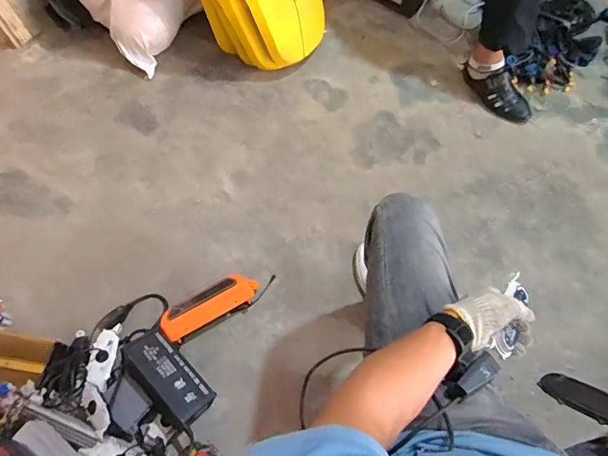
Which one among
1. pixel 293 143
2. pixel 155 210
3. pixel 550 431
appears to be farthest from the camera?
pixel 293 143

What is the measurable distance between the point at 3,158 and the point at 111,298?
55.3cm

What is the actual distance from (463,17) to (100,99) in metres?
1.304

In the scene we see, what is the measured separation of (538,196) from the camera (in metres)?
1.226

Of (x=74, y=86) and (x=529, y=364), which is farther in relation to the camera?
(x=74, y=86)

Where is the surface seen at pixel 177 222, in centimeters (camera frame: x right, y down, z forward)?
(-34.3, -1.4, 115.7)

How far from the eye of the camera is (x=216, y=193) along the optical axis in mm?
1209

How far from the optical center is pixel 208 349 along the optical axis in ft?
3.316

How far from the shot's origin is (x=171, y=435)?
0.934m

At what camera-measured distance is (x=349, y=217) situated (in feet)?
3.935

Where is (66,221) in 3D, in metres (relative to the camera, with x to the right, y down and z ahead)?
(-0.643, -0.018, 1.157)

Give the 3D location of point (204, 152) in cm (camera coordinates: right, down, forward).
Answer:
(-29.5, -22.4, 126.9)

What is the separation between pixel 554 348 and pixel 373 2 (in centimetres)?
130.5

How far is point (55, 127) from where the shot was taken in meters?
1.273

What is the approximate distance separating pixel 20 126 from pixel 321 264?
987 millimetres

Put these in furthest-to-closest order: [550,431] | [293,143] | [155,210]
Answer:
1. [293,143]
2. [155,210]
3. [550,431]

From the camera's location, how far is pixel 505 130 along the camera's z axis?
1335 millimetres

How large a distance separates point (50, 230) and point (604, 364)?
1.413 meters

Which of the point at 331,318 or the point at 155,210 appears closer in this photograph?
the point at 331,318

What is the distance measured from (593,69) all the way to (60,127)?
1.699 meters

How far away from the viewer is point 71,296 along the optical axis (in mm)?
1062

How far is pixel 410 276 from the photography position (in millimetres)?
595
